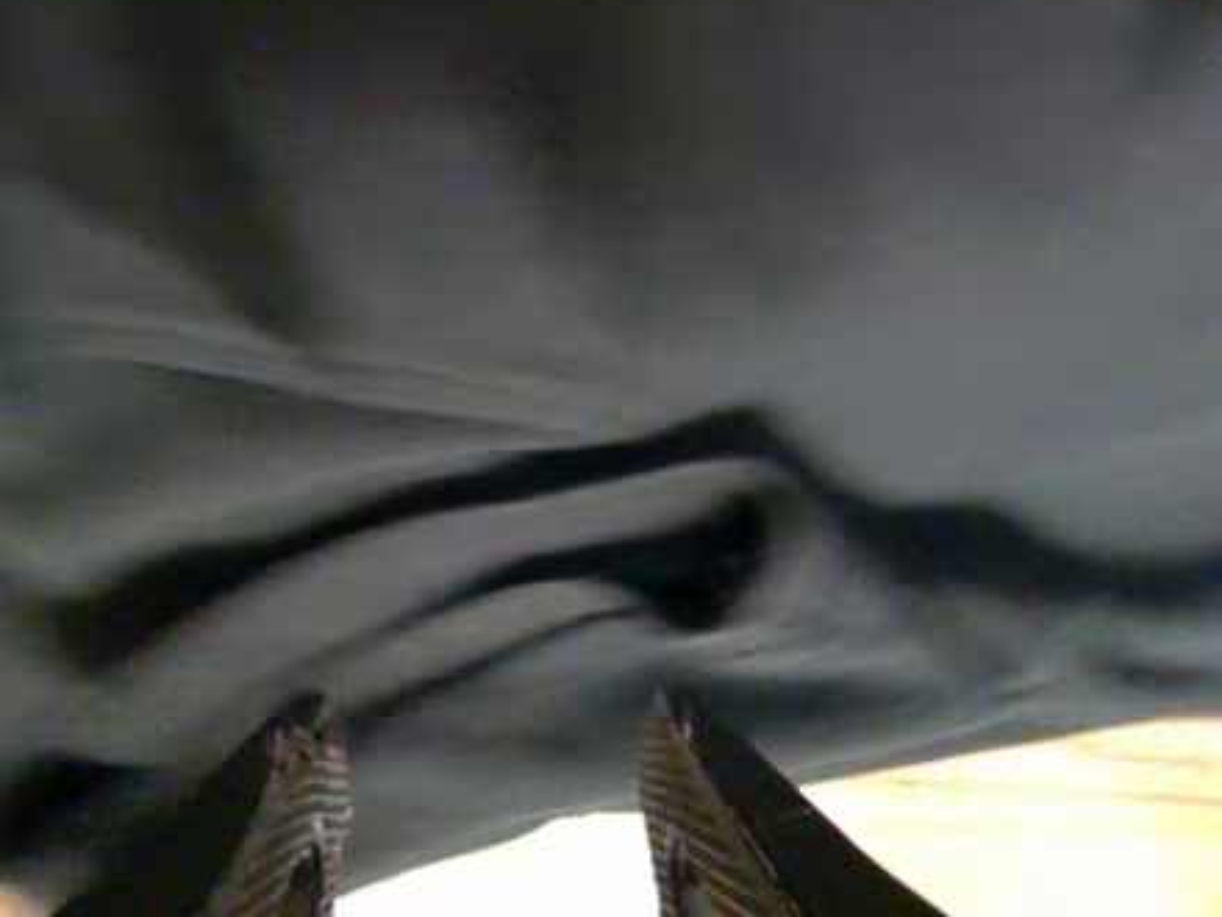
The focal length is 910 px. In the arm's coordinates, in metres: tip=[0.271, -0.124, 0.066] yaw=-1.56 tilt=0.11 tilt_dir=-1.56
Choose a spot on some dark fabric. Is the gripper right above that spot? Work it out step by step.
Dark fabric: at (504, 318)
Where the gripper would land: (444, 402)
Offset right in the image ≈ 0.011 m
Offset up in the image ≈ 0.017 m
Image right, in the arm's axes = (cos(yaw), sin(yaw)) = (cos(-1.56), sin(-1.56)) = (0.011, -1.000)
Image up, in the arm's axes = (-sin(yaw), cos(yaw)) = (1.000, 0.011)
Move = offset right × image right + offset up × image up = 0.011 × (0.011, -1.000) + 0.017 × (1.000, 0.011) = (0.017, -0.011) m
Target = tip + move = (0.271, -0.124) + (0.017, -0.011) = (0.288, -0.135) m
Length of the move = √(0.017² + (-0.011)²) = 0.02025 m
Lined up (within 0.02 m)? 0.02025 ≥ 0.02, so no
